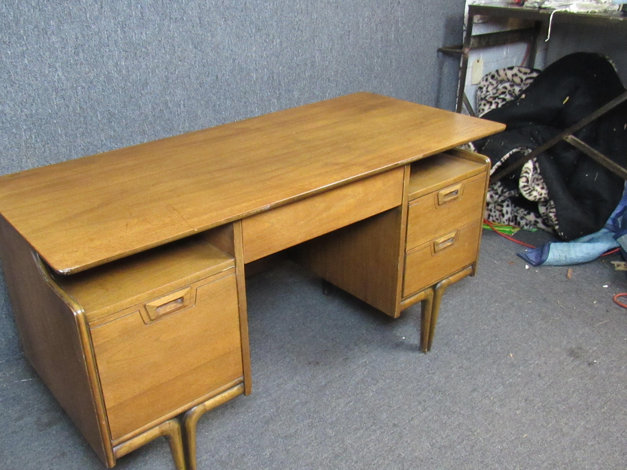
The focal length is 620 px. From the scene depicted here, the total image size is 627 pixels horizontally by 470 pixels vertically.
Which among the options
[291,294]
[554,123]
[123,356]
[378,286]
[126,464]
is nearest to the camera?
[123,356]

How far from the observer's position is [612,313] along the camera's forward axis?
2.22 metres

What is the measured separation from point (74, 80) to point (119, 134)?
8.4 inches

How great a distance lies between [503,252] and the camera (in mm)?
2612

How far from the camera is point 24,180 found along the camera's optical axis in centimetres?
153

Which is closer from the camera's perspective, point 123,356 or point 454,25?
point 123,356

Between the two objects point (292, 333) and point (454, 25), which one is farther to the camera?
point (454, 25)

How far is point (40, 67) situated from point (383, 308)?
1199 mm

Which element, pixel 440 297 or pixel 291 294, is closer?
pixel 440 297

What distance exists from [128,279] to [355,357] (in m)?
0.94

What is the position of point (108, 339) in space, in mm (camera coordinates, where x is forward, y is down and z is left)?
(1184, 203, 399)

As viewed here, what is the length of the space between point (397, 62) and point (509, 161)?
0.62m

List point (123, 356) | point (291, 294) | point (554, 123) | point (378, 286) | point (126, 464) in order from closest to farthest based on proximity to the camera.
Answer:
point (123, 356) → point (126, 464) → point (378, 286) → point (291, 294) → point (554, 123)

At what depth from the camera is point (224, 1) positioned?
197 cm

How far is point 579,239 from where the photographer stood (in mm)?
2611

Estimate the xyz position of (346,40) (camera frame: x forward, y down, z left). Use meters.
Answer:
(2.38, -0.73, -0.12)

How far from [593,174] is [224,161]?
171cm

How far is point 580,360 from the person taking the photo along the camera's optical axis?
1986 mm

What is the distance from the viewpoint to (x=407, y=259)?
179 cm

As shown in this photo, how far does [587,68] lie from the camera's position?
2703 millimetres

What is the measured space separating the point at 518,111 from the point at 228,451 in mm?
1932

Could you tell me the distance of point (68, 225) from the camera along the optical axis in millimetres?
1269

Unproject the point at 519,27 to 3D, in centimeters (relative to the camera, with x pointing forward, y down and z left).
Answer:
(305, -99, -97)
